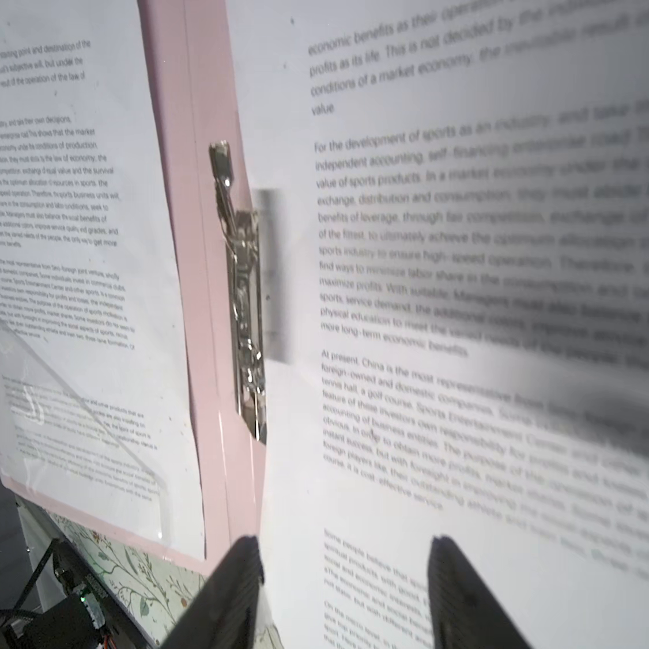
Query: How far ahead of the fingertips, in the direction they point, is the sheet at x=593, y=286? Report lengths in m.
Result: roughly 0.030 meters
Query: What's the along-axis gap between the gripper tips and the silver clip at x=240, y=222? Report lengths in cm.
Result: roughly 9.5 centimeters
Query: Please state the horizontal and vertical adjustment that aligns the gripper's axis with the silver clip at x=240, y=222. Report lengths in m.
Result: left: 0.040 meters, then up: 0.056 meters
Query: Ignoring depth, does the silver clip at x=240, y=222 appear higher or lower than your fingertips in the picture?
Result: higher
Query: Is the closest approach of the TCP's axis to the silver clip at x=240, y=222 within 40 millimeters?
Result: no
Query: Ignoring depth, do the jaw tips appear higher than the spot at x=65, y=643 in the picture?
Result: yes
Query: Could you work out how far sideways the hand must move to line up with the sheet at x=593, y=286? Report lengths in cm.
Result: right: 6.4 centimeters
